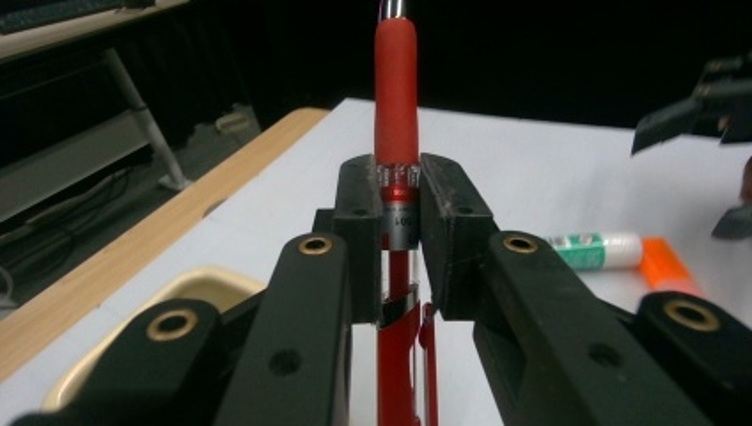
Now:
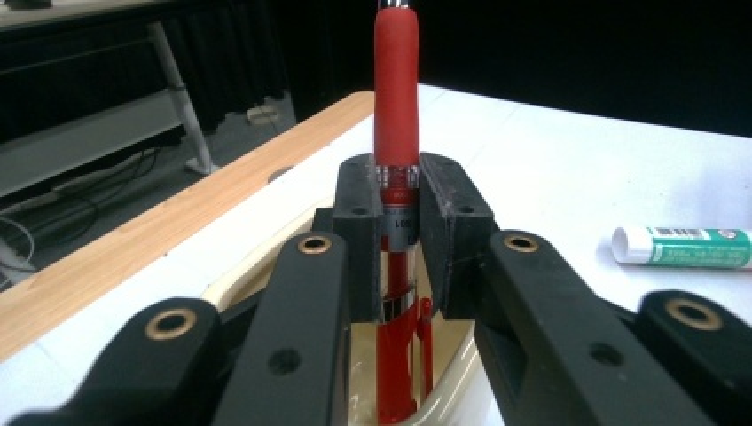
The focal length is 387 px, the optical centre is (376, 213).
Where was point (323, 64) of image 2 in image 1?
[280, 72]
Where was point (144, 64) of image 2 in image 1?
[102, 88]
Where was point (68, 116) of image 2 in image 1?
[30, 149]
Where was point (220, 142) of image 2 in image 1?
[192, 155]
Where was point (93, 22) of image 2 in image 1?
[35, 60]
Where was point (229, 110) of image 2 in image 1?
[198, 122]
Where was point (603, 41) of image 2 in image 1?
[531, 35]
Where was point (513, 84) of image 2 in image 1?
[456, 81]
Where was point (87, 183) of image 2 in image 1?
[61, 212]
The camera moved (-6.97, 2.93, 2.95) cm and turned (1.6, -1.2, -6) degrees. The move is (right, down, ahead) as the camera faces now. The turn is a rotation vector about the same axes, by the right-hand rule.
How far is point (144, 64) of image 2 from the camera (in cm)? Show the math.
In image 1: (102, 88)
Lens distortion: small
With the camera's turn undone = (102, 88) rotated by (-1.6, 1.2, 6) degrees = (130, 75)
Shift in x = 130 − 144 = -14 px
Pixels from centre = 130 − 376 = -246 px
Depth = (focal length × move right − pixels from centre × move ahead) / shift = (387 × (-6.97) − (-246) × 2.95) / (-14) = (-2697.39 − (-725.7)) / (-14) = -1971.69 / (-14) = 140.8 cm
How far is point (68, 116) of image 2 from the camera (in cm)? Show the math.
In image 1: (30, 149)
Lens distortion: small
With the camera's turn undone = (30, 149) rotated by (-1.6, 1.2, 6) degrees = (54, 127)
Shift in x = 54 − 68 = -14 px
Pixels from centre = 54 − 376 = -322 px
Depth = (focal length × move right − pixels from centre × move ahead) / shift = (387 × (-6.97) − (-322) × 2.95) / (-14) = (-2697.39 − (-949.9)) / (-14) = -1747.49 / (-14) = 124.8 cm
